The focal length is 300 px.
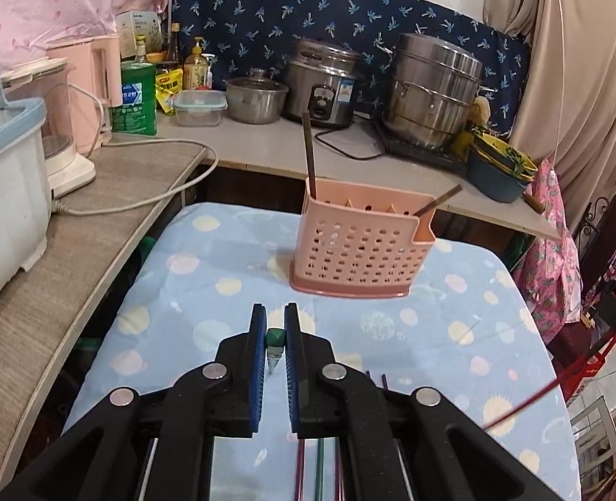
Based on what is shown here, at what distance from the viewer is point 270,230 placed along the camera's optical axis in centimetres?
51.5

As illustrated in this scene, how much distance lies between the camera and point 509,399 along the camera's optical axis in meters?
0.325

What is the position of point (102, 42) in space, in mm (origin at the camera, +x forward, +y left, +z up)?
(366, 374, 388)

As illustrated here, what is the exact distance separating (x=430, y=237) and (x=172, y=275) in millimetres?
367

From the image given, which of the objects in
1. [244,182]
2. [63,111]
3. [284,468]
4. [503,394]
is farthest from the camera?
[244,182]

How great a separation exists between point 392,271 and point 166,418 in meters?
0.390

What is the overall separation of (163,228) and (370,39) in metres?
0.970

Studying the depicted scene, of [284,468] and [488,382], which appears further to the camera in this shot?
[488,382]

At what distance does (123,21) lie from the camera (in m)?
0.630

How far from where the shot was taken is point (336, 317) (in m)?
0.402

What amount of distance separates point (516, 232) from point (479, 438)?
1.087m

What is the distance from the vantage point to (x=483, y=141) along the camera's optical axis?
0.736 m

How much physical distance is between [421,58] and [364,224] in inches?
24.45

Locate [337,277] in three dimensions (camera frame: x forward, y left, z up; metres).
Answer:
(0.415, -0.040, -0.036)

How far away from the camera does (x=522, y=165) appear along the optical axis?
2.188ft

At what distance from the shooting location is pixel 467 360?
373 mm

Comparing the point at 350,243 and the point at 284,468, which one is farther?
the point at 350,243

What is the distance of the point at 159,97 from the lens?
0.768 m

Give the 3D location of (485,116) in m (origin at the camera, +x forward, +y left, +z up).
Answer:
(0.832, -0.618, 0.438)

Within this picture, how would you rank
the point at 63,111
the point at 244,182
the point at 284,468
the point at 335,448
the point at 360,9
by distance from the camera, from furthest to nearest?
1. the point at 360,9
2. the point at 244,182
3. the point at 63,111
4. the point at 335,448
5. the point at 284,468

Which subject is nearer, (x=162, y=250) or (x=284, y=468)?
(x=284, y=468)

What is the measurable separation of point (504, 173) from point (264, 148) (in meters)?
0.661

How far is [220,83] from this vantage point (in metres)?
1.055
